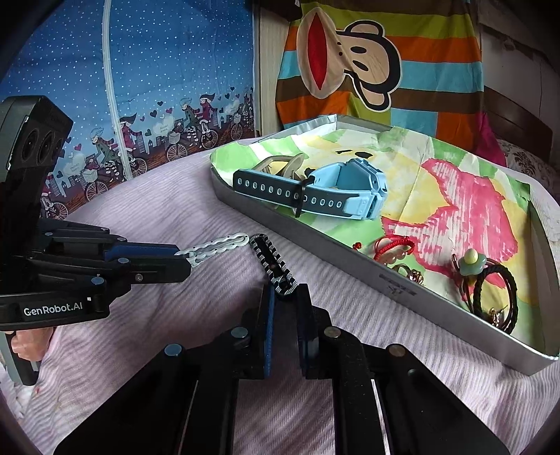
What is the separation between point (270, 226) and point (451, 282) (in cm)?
14.5

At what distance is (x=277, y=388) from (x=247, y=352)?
3.6cm

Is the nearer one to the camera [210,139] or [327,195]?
[327,195]

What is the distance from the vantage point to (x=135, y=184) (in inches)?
7.76

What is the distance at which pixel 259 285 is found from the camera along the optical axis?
129mm

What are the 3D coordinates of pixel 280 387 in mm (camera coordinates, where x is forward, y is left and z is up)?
(85, 0, -73)

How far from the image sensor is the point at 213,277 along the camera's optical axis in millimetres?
135

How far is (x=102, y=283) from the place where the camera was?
0.230 feet

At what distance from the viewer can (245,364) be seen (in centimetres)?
6.5

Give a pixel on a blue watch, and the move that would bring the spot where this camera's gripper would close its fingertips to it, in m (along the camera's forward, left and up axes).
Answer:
(315,193), offset (-0.001, -0.020, 0.063)

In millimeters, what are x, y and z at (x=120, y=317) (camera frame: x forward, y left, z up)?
(108, 109, -55)

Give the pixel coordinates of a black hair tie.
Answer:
[494, 294]

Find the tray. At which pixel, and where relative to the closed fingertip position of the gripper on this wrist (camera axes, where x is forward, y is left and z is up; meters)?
[350,259], offset (-0.011, -0.038, 0.023)

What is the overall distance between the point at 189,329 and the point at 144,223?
0.110 metres

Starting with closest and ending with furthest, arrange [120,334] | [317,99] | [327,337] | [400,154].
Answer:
[327,337], [120,334], [400,154], [317,99]

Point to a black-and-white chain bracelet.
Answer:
[271, 264]

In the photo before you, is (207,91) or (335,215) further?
(207,91)

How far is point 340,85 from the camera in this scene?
0.922m

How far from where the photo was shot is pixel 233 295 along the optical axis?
12.5cm

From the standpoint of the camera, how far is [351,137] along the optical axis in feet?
0.941

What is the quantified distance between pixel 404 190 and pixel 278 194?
5.79 inches
